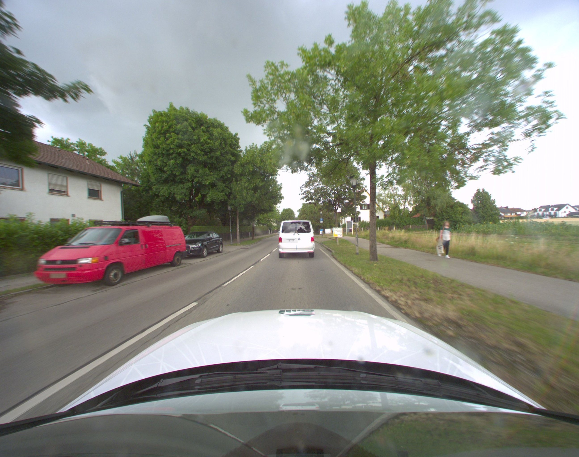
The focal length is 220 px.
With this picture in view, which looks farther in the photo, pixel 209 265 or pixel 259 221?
pixel 259 221

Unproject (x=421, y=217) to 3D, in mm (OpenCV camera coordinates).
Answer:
(23667, -1886, 40058)

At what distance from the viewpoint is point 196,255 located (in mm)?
12535

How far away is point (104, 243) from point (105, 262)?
702 millimetres

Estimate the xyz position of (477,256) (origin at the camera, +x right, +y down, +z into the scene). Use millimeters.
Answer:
(7926, 1232, 9359)

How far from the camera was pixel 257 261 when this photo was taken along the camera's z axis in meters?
10.1

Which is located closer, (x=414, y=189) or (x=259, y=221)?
(x=414, y=189)

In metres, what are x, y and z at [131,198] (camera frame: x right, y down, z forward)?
(-17.33, -3.06, 23.16)

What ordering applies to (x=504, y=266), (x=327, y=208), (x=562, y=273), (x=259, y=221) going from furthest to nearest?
(x=259, y=221)
(x=327, y=208)
(x=504, y=266)
(x=562, y=273)

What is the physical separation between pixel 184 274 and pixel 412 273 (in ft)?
25.7

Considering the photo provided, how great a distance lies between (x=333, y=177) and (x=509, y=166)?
22.2 feet

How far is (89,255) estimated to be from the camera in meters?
6.19

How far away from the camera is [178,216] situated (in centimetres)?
2742

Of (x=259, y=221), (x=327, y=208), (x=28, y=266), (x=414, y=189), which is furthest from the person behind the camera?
(x=259, y=221)

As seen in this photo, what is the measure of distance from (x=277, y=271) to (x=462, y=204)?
41531mm

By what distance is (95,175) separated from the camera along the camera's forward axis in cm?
1526

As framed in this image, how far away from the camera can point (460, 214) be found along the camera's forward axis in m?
36.5

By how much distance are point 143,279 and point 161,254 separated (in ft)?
4.89

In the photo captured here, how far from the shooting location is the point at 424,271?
22.8ft

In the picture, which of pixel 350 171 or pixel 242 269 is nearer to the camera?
pixel 350 171

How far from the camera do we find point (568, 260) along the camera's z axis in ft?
21.5

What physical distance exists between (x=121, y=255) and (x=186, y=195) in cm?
1393

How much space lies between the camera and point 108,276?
259 inches
